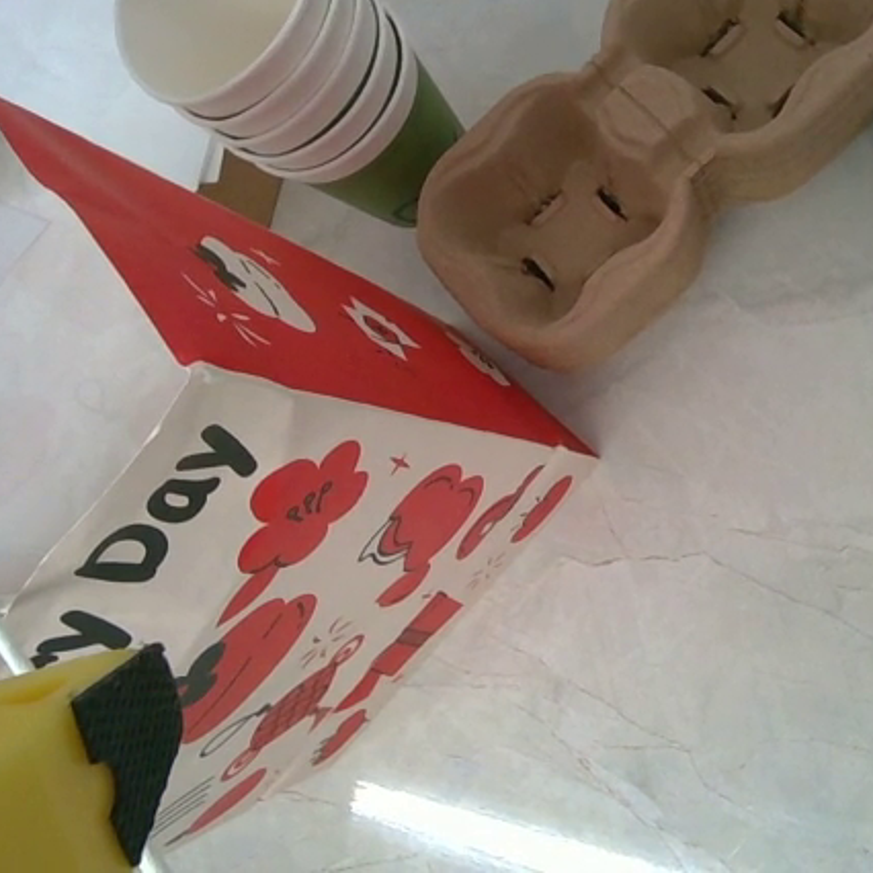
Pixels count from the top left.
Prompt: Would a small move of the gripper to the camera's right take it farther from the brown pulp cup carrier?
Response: No

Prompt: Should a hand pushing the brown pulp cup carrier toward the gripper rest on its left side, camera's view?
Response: No

